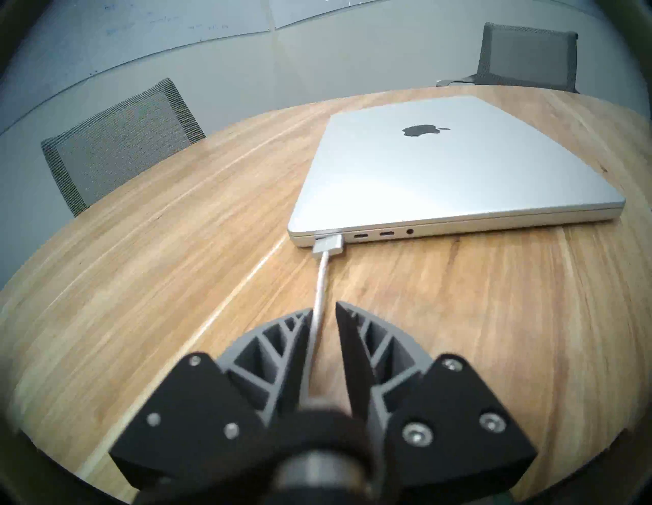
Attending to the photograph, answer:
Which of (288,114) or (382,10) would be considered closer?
(288,114)

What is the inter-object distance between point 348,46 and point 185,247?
2.457 metres

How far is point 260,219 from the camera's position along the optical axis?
205mm

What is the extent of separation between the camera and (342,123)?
0.315 meters

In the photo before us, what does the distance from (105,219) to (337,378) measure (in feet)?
1.317

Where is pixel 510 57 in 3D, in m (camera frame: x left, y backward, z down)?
(-0.815, -0.844, -0.820)

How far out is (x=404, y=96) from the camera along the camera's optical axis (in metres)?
0.472

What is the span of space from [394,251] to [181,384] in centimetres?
11.9

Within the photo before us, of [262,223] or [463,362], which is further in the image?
[262,223]

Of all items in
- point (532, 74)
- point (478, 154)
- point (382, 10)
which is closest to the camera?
point (478, 154)

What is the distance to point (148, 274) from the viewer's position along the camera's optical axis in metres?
0.181

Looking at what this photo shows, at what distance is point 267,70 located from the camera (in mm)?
2147

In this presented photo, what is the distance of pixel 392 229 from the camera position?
13.9cm

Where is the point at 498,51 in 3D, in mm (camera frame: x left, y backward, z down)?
(-776, -874, -863)

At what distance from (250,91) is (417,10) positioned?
1.503m

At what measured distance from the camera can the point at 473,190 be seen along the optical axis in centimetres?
14.3

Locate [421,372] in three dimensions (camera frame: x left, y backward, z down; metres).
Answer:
(-0.029, -0.068, 0.037)

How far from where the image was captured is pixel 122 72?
3.894 ft

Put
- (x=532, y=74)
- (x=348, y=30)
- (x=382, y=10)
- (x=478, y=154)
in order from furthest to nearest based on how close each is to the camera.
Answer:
(x=348, y=30), (x=382, y=10), (x=532, y=74), (x=478, y=154)

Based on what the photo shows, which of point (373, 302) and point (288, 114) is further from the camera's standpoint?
point (288, 114)

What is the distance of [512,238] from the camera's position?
0.420ft

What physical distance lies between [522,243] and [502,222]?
16mm

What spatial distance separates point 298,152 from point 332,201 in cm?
18.9
